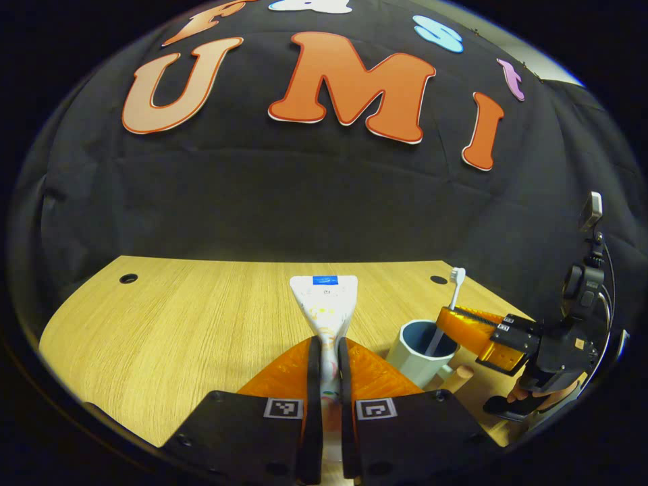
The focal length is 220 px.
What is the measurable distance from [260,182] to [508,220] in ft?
2.50

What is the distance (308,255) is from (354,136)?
371 millimetres

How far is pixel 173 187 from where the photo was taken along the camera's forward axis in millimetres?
403

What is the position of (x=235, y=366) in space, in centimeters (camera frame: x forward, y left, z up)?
(28.7, 15.2, -23.6)

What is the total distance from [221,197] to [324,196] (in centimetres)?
24.3

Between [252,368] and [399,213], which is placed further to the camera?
[399,213]

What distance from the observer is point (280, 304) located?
1.561 feet

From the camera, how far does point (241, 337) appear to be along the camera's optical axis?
35.8 centimetres

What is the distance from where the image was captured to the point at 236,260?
22.22 inches

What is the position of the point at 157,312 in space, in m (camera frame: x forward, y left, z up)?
(0.353, 0.375, -0.172)

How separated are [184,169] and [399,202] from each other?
554 mm

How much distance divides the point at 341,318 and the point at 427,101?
24.08 inches

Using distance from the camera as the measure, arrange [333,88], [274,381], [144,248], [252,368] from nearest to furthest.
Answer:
[274,381] < [252,368] < [333,88] < [144,248]

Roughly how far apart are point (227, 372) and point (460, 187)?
2.604ft

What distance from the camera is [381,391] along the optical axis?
0.07 meters

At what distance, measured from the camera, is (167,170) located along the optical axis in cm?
37.7

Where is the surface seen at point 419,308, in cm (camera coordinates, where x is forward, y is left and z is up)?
(49.0, -24.4, -19.0)

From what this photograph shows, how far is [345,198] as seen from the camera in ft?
1.71

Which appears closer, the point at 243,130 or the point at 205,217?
the point at 243,130

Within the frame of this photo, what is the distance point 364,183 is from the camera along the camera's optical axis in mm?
509

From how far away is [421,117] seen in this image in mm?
428

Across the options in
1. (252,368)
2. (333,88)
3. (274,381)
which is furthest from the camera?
(333,88)
